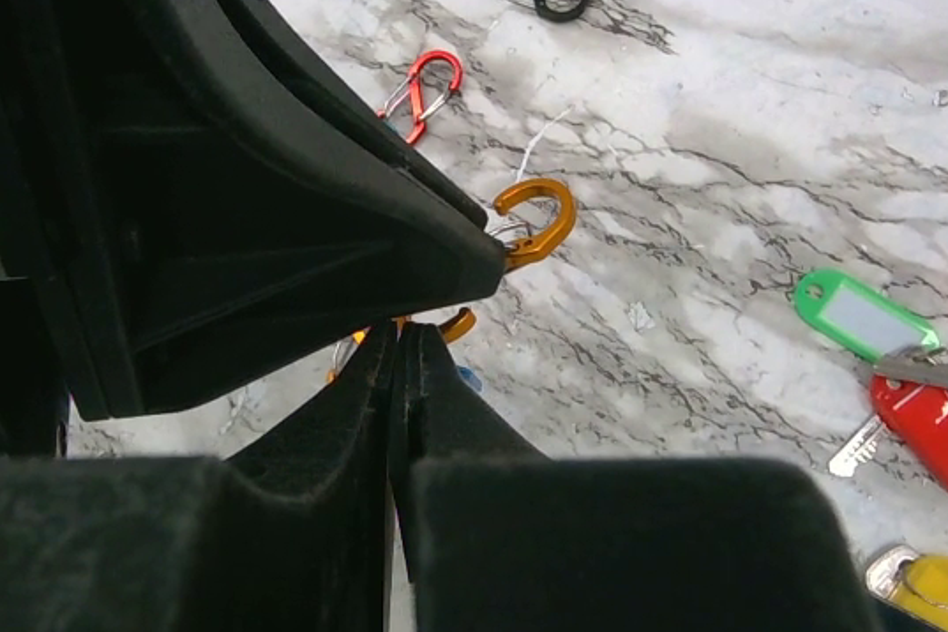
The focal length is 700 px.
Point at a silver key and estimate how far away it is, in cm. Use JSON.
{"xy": [857, 452], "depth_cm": 22.5}
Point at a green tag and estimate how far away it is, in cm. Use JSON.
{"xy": [837, 302], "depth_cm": 24.1}
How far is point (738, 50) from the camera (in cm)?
28.6
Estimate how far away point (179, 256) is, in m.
0.115
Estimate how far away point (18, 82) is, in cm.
6.9
